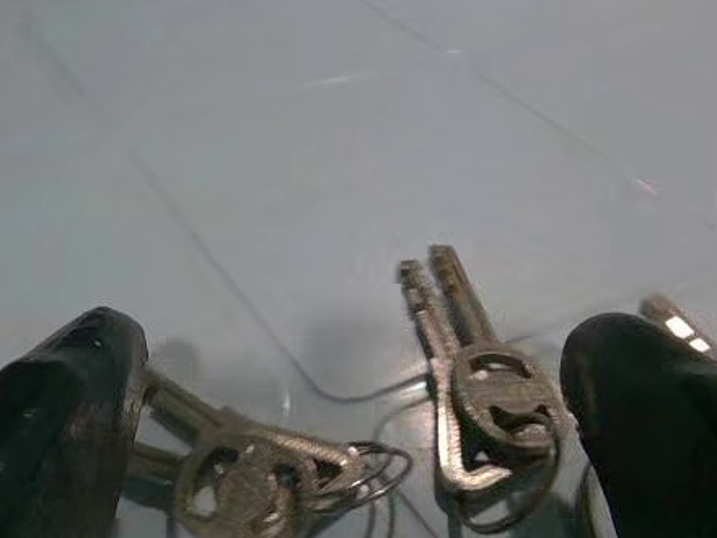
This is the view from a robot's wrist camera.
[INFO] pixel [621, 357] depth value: 9.2 centimeters
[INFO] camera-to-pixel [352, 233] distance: 16.7 centimeters
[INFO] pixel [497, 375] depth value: 13.1 centimeters
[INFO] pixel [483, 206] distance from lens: 17.7 centimeters
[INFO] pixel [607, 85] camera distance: 22.7 centimeters
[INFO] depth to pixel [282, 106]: 20.9 centimeters
